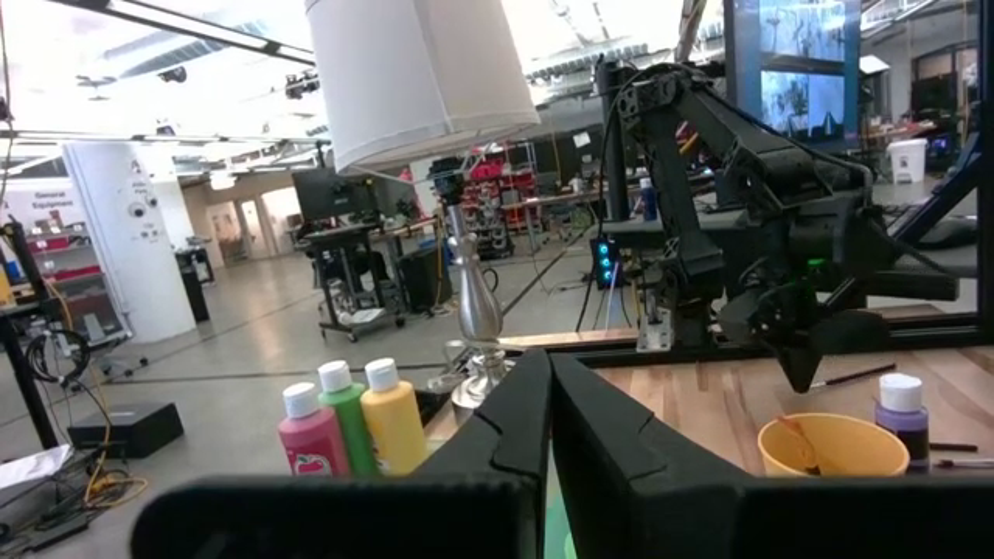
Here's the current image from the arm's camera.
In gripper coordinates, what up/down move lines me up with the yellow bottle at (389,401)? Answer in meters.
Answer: 0.198 m down
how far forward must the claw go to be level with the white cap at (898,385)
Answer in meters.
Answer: Roughly 0.182 m
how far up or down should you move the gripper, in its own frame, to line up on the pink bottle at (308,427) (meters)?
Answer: 0.201 m down
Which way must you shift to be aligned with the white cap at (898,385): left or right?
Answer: Right
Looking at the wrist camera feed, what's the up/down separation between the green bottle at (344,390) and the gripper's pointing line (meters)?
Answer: 0.190 m down
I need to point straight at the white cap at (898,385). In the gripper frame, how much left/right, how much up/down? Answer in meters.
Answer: 0.244 m to the right / 0.115 m down
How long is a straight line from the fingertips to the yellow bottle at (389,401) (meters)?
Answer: Roughly 0.371 m
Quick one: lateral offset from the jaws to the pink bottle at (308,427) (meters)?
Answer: 0.173 m to the left
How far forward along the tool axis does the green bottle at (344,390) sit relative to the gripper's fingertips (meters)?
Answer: Roughly 0.298 m
